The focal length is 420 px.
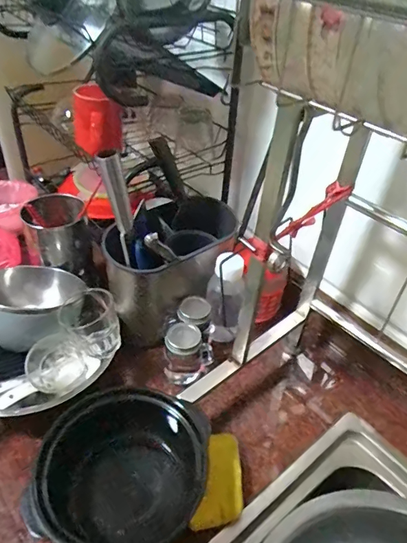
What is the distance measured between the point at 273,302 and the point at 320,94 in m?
0.49

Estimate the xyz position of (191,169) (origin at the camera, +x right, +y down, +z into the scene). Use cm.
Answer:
(-2.0, -17.1, 69.9)

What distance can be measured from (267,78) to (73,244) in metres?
0.52

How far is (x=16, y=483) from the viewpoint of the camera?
0.51 metres

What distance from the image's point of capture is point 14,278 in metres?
0.62

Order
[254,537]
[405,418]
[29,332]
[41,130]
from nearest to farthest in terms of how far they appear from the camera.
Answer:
[254,537]
[29,332]
[405,418]
[41,130]

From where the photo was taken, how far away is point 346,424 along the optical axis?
589 millimetres

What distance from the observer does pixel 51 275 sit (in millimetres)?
637

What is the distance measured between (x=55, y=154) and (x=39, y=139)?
2.83 inches

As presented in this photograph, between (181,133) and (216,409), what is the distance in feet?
1.43

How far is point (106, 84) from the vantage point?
23.28 inches

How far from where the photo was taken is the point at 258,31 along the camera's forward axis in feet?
0.79

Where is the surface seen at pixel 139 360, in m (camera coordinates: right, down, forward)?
(-0.104, 0.145, 0.680)

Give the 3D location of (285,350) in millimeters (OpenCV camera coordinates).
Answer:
(136, 130, 691)

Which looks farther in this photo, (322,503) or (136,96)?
(136,96)

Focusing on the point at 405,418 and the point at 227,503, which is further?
the point at 405,418

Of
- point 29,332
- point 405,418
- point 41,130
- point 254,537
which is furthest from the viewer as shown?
point 41,130

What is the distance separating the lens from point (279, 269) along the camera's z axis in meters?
0.42

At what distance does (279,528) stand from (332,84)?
0.48 m

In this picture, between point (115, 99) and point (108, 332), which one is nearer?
point (108, 332)

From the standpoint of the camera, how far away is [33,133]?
2.651 feet

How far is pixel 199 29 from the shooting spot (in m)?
0.58

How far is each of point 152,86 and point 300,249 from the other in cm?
34.8
